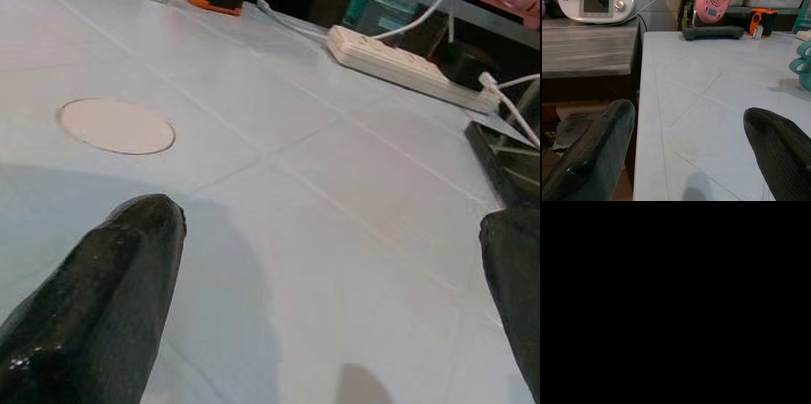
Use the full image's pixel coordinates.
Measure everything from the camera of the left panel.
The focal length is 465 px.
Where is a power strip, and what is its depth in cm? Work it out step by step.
Pixel: (409, 56)
Endpoints: (326, 40), (498, 102)
Size in the image = sqrt((498 - 326)^2 + (102 - 40)^2) = 183 px
True size: about 19.9 cm
Distance = focal length * true size / size in the image = 465 * 19.9 / 183 = 50.6 cm
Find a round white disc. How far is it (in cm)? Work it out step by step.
Pixel: (116, 126)
Endpoints: (58, 115), (174, 137)
Size in the image = sqrt((174 - 58)^2 + (137 - 115)^2) = 118 px
True size: about 5.0 cm
Distance = focal length * true size / size in the image = 465 * 5.0 / 118 = 19.7 cm
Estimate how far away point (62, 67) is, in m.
0.236
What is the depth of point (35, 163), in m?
0.164
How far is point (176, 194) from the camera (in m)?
0.179
